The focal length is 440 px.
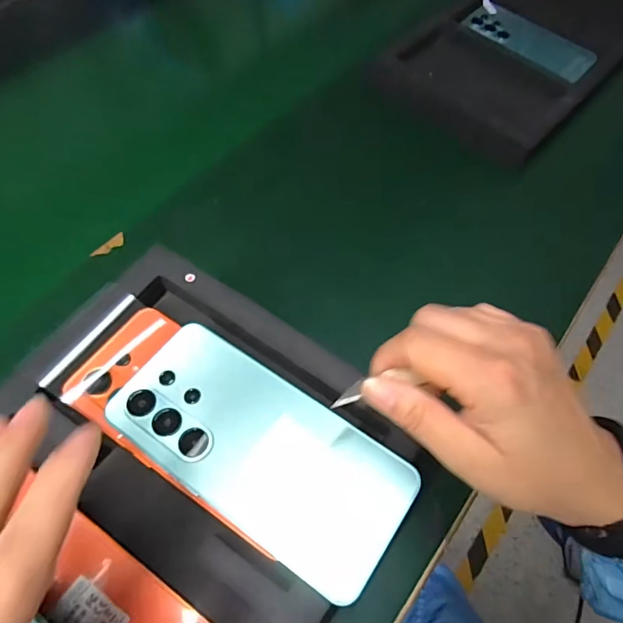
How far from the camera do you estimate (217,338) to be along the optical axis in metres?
0.275

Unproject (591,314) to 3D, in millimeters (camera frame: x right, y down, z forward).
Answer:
(816, 9, 1241)

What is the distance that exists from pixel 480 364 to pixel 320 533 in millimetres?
122

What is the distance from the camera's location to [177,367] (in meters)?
0.266

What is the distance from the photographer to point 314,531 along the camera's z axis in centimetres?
22.0

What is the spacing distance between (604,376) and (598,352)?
7.6 cm

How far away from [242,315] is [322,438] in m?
0.099

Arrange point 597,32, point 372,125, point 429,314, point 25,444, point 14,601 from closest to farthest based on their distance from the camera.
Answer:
point 14,601 < point 25,444 < point 429,314 < point 372,125 < point 597,32

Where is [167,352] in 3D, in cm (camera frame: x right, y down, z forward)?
(-8.8, 2.6, 27.2)

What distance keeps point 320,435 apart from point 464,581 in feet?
2.982

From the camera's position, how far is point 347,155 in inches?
21.54

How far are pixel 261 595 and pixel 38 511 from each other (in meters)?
0.125

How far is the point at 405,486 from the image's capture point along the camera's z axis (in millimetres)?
227

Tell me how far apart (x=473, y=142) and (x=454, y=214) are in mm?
81

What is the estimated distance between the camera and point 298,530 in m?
0.221

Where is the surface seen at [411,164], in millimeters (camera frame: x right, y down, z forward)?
(121, -176, 535)

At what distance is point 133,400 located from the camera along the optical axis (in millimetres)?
253

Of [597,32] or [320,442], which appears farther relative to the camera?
[597,32]

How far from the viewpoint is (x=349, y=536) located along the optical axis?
0.715 feet

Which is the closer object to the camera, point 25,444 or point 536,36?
point 25,444

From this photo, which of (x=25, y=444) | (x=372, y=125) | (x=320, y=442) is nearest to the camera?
(x=25, y=444)

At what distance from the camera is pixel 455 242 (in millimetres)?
506

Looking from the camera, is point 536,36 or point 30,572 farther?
point 536,36
